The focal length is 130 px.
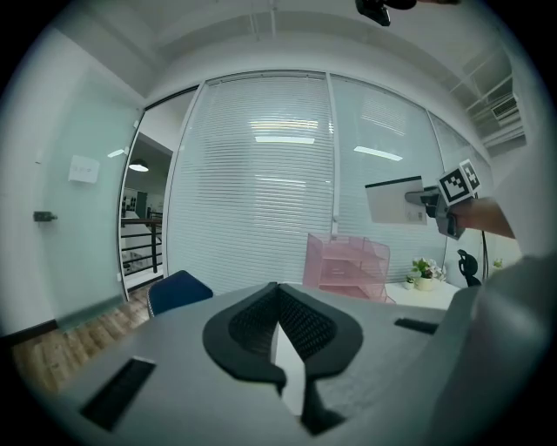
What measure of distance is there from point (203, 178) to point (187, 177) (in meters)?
0.14

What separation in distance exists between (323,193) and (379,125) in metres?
0.74

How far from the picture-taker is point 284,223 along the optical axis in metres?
0.73

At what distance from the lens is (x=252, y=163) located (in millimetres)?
759

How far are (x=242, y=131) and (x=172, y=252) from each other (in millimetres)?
964

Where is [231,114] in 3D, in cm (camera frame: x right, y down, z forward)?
(-34.7, -79.7, 79.0)

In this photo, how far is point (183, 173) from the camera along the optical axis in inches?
31.01

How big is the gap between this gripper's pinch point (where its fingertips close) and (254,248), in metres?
0.65

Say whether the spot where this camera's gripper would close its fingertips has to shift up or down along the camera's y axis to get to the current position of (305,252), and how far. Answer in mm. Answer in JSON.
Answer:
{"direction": "down", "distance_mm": 119}

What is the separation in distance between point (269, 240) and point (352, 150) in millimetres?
762

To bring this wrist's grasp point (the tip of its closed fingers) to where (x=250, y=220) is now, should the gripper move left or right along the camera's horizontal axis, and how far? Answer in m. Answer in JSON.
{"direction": "left", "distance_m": 0.166}

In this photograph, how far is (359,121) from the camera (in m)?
0.71

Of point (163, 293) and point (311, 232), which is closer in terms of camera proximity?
point (163, 293)

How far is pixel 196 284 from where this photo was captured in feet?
2.06

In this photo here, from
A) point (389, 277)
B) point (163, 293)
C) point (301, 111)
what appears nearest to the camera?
point (163, 293)

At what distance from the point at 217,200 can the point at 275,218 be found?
37.8cm

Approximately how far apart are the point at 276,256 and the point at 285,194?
1.161 feet

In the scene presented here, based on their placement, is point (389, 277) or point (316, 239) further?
point (389, 277)

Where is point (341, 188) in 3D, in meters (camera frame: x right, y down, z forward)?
(0.367, -0.189, 0.701)

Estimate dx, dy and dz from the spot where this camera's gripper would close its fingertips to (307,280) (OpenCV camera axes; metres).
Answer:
(0.122, 0.205, 0.423)

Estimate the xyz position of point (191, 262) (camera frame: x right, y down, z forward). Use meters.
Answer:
(-0.567, 0.273, 0.758)

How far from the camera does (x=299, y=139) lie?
0.74m

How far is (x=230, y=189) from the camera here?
0.76 m

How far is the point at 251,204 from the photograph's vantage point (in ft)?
2.45

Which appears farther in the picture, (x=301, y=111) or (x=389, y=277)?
(x=301, y=111)

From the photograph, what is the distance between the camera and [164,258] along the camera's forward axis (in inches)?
30.30

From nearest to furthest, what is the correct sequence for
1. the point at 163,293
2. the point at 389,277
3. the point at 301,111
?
the point at 163,293 → the point at 389,277 → the point at 301,111
